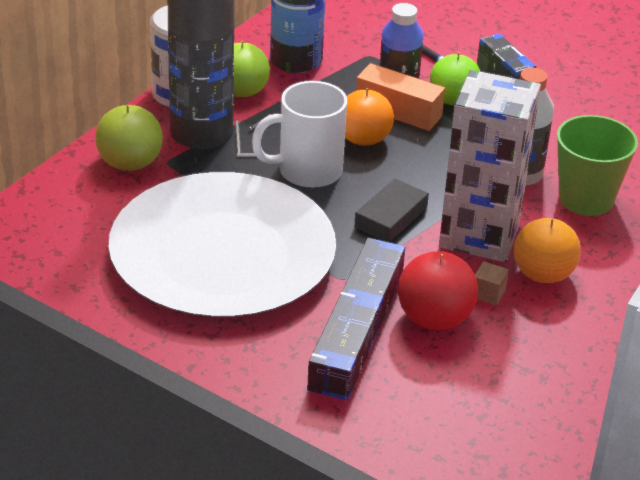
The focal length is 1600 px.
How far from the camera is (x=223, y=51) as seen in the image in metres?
1.817

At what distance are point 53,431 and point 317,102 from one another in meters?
0.568

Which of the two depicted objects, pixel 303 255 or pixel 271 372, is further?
pixel 303 255

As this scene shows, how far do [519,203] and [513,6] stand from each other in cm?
51.6

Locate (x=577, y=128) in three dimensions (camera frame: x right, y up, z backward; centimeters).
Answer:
(29.5, 12.8, -182.8)

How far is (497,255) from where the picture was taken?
174.7 cm

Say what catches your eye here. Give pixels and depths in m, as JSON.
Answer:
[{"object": "bottle", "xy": [402, 42], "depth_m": 1.950}, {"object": "box", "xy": [391, 210], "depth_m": 1.778}]

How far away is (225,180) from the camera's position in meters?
1.814

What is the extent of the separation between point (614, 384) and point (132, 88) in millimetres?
1189

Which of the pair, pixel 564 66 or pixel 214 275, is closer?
pixel 214 275

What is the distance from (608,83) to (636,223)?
287mm

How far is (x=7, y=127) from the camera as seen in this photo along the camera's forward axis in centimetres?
209.5

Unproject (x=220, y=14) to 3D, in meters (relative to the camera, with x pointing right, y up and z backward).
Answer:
(-0.111, 0.252, -1.784)

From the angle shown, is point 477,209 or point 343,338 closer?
point 343,338

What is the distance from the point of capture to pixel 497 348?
1.642 meters

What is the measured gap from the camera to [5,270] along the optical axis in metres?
1.706

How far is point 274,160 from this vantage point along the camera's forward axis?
1.837 meters

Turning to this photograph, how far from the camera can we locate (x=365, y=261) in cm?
167.8
